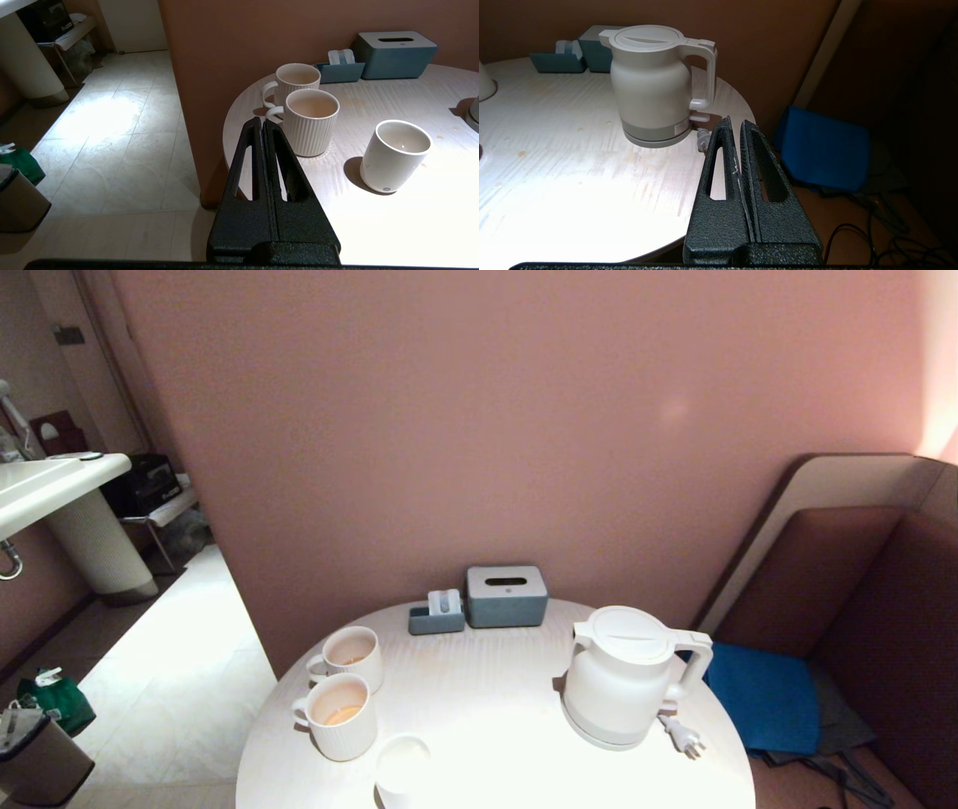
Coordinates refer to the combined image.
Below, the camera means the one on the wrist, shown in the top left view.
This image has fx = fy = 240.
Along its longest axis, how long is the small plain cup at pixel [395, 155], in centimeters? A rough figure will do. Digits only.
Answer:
12
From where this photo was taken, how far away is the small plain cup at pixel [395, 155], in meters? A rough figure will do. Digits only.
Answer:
0.33
